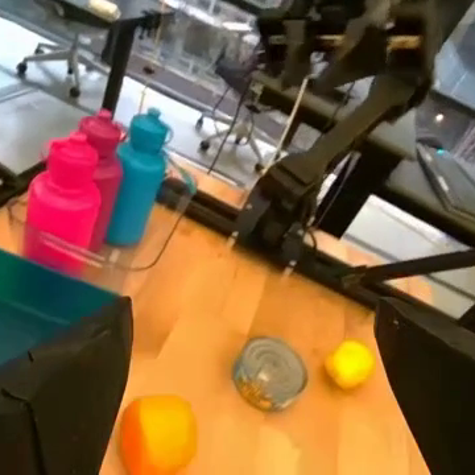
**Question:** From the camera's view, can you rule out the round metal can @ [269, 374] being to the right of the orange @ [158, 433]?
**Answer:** No

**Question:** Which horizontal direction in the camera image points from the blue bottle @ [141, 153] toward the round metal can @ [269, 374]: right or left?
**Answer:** Right

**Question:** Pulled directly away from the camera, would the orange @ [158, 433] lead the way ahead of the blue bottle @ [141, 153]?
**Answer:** No

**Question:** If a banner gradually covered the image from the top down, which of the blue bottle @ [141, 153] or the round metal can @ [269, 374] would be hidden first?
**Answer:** The blue bottle

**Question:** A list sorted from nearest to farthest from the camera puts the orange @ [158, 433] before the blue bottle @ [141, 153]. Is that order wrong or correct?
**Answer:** Correct

